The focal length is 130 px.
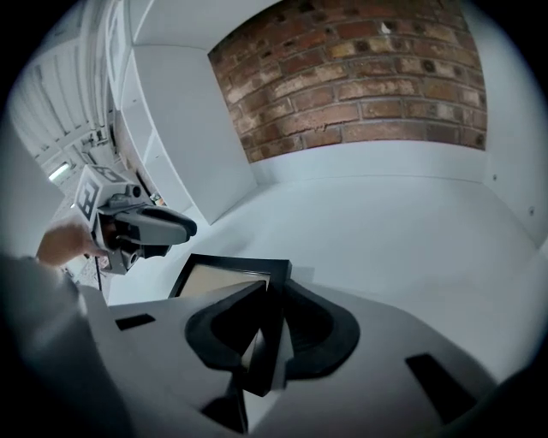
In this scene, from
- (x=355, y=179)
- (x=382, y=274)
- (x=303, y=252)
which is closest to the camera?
(x=382, y=274)

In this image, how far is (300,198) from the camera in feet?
0.948

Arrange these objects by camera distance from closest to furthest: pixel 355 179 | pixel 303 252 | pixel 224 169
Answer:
pixel 303 252
pixel 355 179
pixel 224 169

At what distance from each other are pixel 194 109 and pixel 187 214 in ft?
1.180

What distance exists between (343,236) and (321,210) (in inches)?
2.89

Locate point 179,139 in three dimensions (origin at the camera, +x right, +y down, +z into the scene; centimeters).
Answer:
(-21.5, -17.9, 22.7)

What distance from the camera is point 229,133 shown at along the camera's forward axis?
0.338 metres

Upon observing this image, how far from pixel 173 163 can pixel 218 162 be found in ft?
0.399

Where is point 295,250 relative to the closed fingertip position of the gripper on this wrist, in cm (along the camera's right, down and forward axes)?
(3.7, -0.8, 6.9)

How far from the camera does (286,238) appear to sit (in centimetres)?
20.0

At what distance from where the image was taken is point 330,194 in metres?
0.263

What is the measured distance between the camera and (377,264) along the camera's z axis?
0.388 feet

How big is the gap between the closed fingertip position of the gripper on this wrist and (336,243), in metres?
0.109

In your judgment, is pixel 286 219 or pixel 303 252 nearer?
pixel 303 252

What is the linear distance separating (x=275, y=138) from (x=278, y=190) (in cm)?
21.1

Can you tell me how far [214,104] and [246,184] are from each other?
0.264 metres

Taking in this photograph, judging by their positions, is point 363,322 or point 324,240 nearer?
point 363,322

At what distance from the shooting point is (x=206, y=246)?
0.247 metres

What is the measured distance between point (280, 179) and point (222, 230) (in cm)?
24.5

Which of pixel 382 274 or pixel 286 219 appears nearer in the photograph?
pixel 382 274

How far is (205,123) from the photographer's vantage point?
27.0cm

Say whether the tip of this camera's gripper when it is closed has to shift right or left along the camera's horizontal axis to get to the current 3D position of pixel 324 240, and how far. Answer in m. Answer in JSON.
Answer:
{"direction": "right", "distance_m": 0.077}

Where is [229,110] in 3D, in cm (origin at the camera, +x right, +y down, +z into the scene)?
(-17.4, -42.2, 40.7)

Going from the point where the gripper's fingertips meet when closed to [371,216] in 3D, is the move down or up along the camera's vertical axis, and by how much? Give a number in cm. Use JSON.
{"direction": "up", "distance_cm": 5.6}

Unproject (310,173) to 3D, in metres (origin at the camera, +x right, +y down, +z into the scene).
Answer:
(0.104, -0.129, 0.352)

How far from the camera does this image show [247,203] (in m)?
0.353

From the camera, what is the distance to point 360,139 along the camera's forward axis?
0.301m
